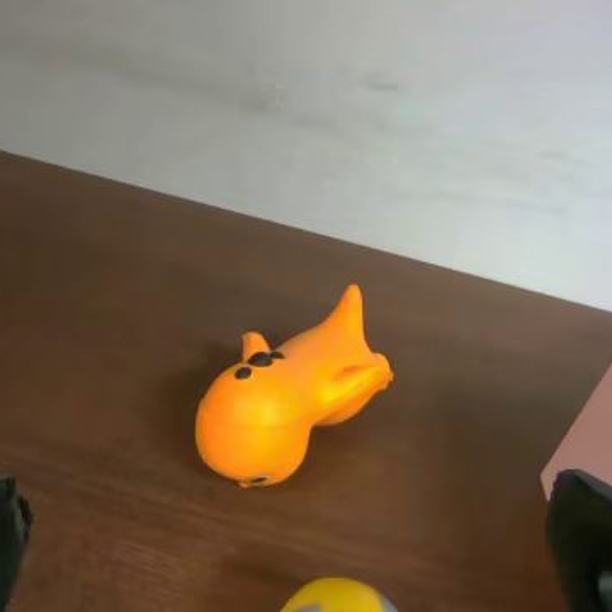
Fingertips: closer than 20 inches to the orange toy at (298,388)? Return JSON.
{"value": true}
